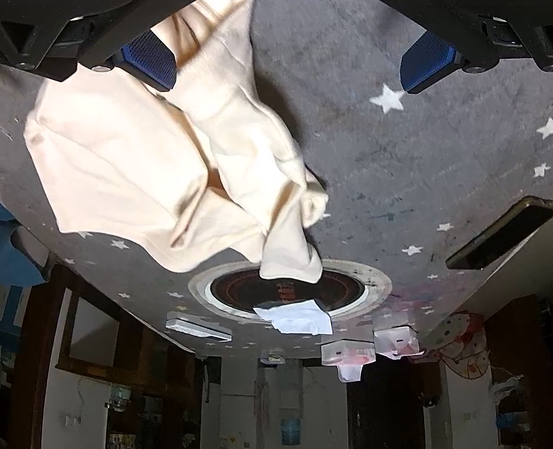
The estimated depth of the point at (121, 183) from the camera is 29 cm.
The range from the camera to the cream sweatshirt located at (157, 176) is 26 cm.
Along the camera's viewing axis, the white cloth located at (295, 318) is 64 cm out.
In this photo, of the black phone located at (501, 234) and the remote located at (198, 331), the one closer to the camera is the black phone.
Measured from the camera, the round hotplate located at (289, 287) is 53 cm away.
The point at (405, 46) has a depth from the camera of 18 cm.
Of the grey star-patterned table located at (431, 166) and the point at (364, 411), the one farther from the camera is the point at (364, 411).
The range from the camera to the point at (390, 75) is 20 cm.
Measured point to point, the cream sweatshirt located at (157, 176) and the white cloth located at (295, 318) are 45 cm apart.
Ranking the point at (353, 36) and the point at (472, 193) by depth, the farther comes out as the point at (472, 193).
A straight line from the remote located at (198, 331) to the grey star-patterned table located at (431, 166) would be 61 cm long.
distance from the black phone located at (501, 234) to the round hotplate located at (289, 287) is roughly 31 cm
